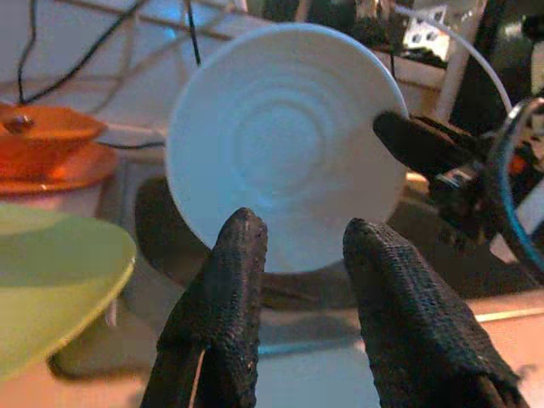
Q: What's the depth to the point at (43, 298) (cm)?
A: ~18.7cm
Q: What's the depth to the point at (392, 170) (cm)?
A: ~25.1cm
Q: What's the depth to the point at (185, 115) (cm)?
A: ~22.0cm
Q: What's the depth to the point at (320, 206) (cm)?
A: ~26.8cm
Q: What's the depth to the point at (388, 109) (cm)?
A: ~23.7cm
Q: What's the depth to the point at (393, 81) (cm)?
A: ~22.8cm
